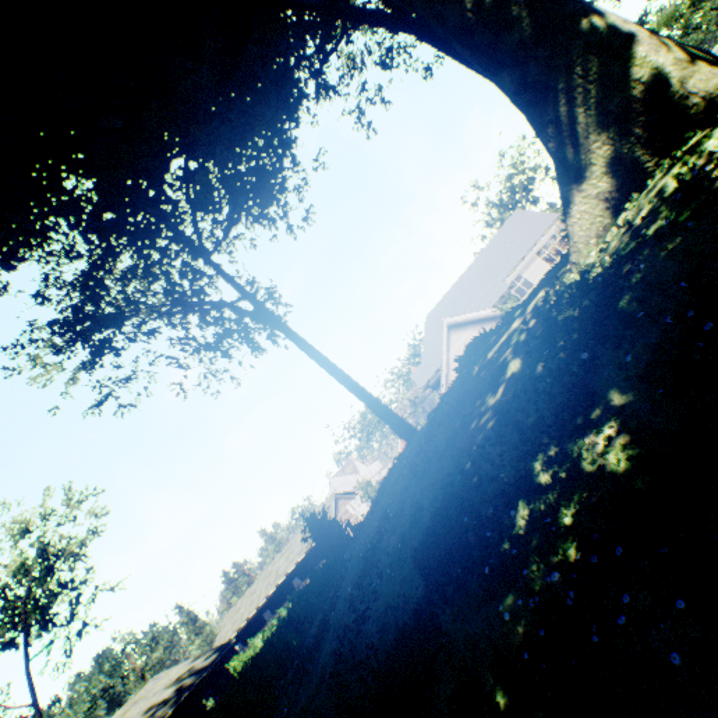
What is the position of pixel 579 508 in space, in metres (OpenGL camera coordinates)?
(2.38, -1.62, -5.00)

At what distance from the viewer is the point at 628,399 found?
17.0 ft

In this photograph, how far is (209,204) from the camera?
1923cm

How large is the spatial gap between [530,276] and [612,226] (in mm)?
39396

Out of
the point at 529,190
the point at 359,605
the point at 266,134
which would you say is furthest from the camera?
the point at 529,190

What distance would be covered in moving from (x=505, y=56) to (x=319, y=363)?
14.5 m

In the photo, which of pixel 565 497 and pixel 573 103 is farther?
pixel 573 103

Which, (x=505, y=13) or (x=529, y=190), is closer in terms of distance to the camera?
(x=505, y=13)

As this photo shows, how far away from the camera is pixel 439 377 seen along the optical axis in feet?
123

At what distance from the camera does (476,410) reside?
9004mm

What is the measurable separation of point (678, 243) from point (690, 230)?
18 cm

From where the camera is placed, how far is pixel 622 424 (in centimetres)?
500

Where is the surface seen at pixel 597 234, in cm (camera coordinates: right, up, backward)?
(407, 213, -778)

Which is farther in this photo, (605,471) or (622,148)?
(622,148)

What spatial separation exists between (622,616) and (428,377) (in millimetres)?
33765

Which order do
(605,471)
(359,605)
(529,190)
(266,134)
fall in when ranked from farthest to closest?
(529,190) > (266,134) > (359,605) > (605,471)

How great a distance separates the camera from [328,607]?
13.4m

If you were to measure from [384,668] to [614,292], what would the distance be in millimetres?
6515

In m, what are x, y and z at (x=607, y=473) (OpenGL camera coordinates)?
(2.62, -1.21, -4.90)

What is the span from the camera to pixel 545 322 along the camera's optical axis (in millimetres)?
7837

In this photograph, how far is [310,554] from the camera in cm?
4786

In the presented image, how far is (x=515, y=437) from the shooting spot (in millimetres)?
6958

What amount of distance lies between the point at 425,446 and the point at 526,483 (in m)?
5.20
